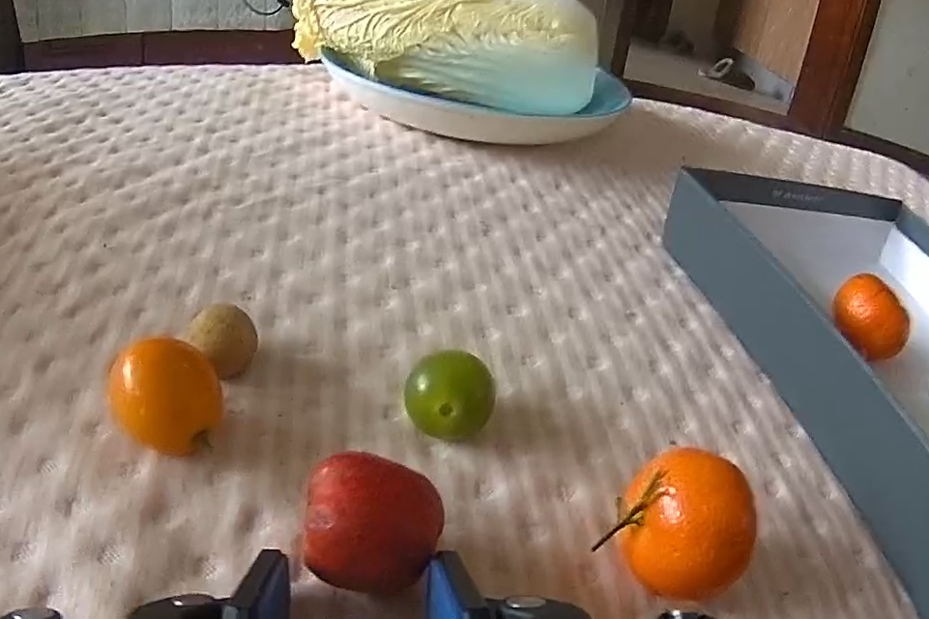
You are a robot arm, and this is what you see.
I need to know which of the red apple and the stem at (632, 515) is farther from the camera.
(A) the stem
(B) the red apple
A
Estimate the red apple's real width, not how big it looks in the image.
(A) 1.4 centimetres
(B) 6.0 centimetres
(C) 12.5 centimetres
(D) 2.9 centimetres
D
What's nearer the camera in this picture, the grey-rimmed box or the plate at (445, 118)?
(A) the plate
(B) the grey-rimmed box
B
